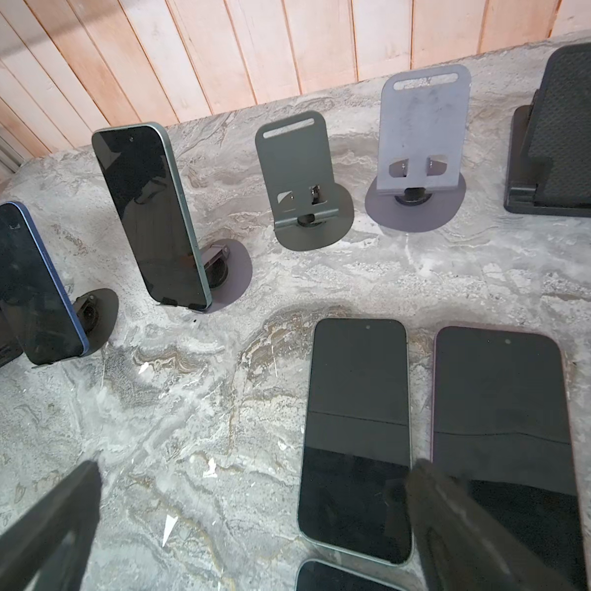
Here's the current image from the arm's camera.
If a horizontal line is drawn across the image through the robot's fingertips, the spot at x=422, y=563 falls below it.
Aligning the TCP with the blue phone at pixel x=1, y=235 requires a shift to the left.
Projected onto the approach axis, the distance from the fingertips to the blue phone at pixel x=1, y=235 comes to 22.9 cm.
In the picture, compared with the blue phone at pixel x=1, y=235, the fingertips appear lower.
